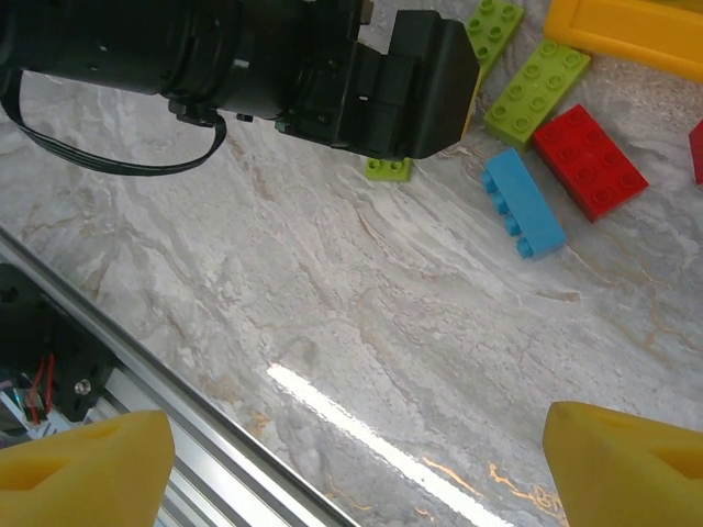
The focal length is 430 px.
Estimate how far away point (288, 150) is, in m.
0.349
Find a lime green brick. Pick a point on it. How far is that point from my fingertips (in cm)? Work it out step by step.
Where the fingertips would meet: pixel (357, 426), depth ~ 9.3 cm
Lime green brick: pixel (555, 66), depth ~ 26.4 cm
Forward = object depth - fingertip depth = 26.4 - 9.3 = 17.1 cm
Right of the fingertips ~ 12.4 cm
Down from the fingertips ~ -15.8 cm
Distance = sqrt(forward**2 + right**2 + down**2) = sqrt(17.1**2 + 12.4**2 + (-15.8)**2) = 26.4 cm
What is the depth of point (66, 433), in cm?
7.8
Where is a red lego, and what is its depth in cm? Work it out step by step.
Position in the image: (575, 147)
Edge pixels: (556, 118), (620, 204)
Size in the image = sqrt((620 - 556)**2 + (204 - 118)**2) = 107 px
True size ~ 6.4 cm
Distance = focal length * true size / size in the image = 430 * 6.4 / 107 = 25.7 cm
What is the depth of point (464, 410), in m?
0.272
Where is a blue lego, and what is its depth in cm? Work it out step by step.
Position in the image: (519, 200)
Edge pixels: (493, 158), (547, 252)
Size in the image = sqrt((547 - 493)**2 + (252 - 158)**2) = 108 px
True size ~ 6.4 cm
Distance = focal length * true size / size in the image = 430 * 6.4 / 108 = 25.5 cm
